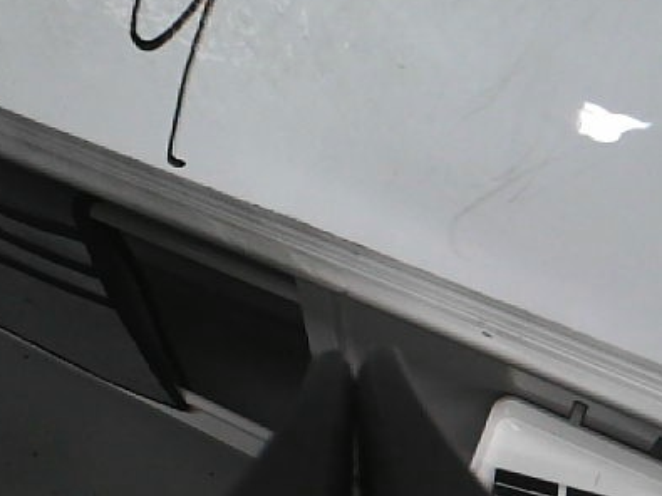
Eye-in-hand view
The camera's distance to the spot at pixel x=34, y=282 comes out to sixty-two centimetres.
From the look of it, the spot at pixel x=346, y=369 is eleven centimetres from the camera.
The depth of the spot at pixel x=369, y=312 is thirty-one centimetres.
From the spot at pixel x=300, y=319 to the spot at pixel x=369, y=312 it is sixteen centimetres.
